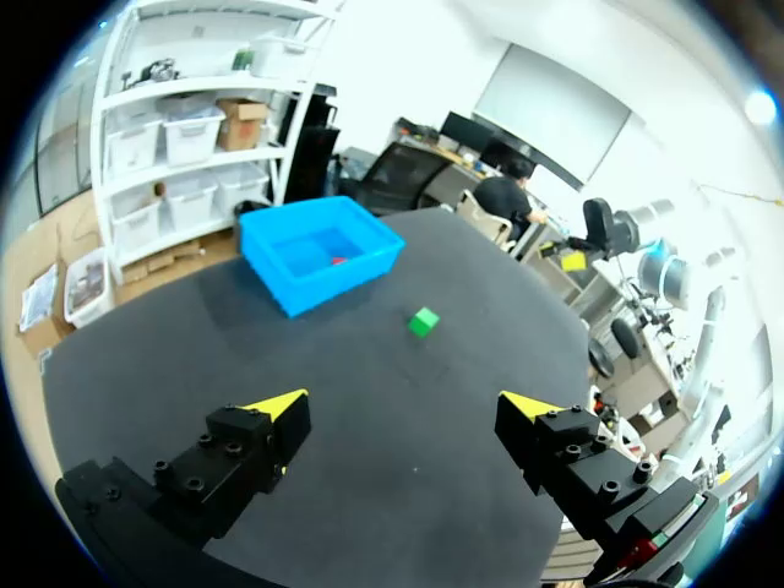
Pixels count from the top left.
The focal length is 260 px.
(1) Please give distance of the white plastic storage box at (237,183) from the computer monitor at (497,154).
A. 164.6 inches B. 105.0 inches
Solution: B
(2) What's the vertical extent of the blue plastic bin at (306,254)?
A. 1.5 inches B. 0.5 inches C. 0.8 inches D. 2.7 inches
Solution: D
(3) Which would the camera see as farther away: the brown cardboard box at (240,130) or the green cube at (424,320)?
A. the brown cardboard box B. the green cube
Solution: A
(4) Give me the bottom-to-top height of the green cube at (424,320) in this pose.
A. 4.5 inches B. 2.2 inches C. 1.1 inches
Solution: C
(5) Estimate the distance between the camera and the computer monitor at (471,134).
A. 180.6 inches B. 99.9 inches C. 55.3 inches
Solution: B
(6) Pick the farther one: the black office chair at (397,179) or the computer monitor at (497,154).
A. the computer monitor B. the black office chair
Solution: A
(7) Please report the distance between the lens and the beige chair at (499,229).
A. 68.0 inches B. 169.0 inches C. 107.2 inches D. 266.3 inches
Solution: A
